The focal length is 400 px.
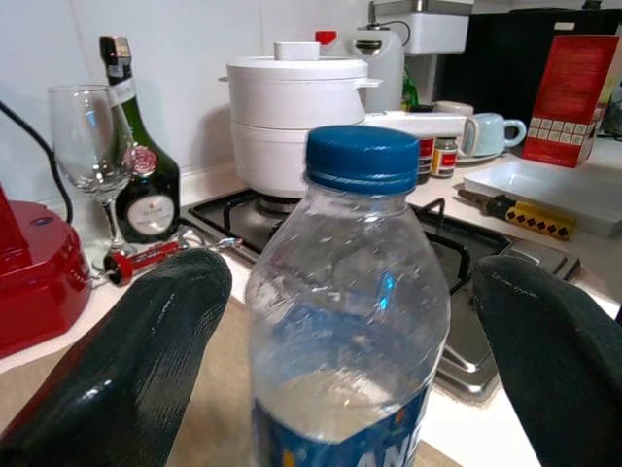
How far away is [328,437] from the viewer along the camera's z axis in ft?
0.374

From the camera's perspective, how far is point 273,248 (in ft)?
0.384

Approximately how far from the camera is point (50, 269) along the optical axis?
34.7 centimetres

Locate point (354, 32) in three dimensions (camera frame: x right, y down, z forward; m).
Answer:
(0.073, -0.360, 0.689)

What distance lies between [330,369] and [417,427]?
0.146 feet

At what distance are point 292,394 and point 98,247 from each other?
0.470 m

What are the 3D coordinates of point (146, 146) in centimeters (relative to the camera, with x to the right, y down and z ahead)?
(-20.4, -11.2, 48.4)

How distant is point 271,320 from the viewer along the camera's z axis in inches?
4.47

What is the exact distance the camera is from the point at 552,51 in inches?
31.10

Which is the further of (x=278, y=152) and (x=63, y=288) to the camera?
(x=278, y=152)

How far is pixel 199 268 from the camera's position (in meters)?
0.084

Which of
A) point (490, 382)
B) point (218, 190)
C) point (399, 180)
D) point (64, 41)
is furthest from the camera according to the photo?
point (218, 190)

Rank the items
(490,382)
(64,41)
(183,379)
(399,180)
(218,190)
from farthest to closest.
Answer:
1. (218,190)
2. (64,41)
3. (490,382)
4. (399,180)
5. (183,379)

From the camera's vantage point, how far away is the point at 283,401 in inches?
4.60

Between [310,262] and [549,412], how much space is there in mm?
61

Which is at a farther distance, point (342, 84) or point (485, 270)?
point (342, 84)

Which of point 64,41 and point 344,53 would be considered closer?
point 64,41

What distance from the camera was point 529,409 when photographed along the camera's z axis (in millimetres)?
78

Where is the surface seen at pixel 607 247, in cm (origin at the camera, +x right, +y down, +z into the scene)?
(38.6, 1.2, 51.5)

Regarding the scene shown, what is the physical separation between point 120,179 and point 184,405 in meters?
0.424

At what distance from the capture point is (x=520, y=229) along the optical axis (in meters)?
0.566

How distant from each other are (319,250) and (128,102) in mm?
448

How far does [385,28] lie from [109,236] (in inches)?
23.10
